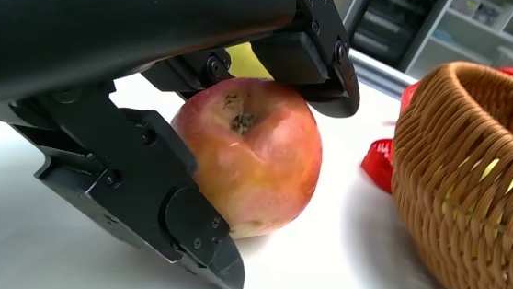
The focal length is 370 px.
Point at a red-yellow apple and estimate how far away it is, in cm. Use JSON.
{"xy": [255, 156], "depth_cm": 12.5}
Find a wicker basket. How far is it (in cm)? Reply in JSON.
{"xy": [482, 174], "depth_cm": 14.9}
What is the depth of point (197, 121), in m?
0.130
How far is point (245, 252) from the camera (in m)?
0.159
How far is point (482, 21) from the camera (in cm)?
353.4
